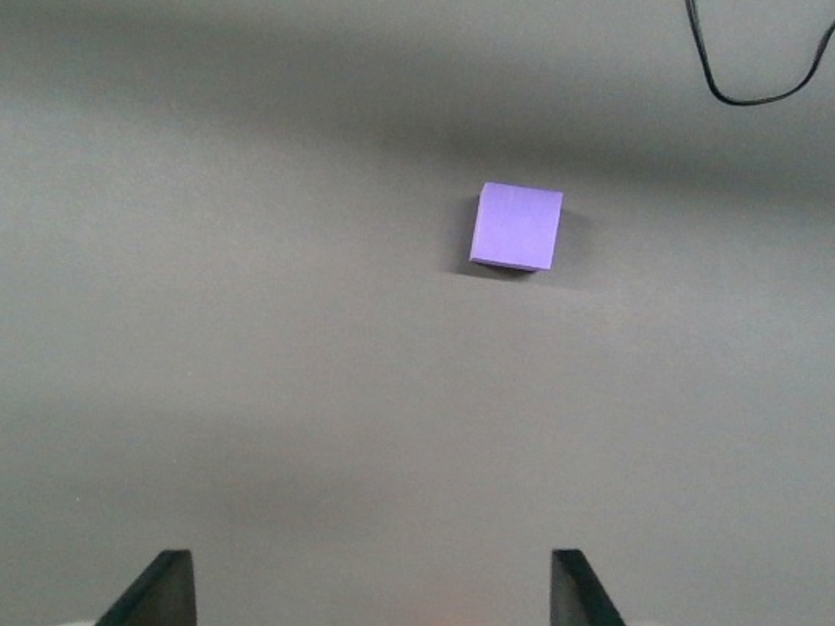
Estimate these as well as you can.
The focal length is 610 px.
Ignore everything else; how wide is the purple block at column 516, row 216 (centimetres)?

6.2 centimetres

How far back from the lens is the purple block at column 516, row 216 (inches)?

18.8 inches

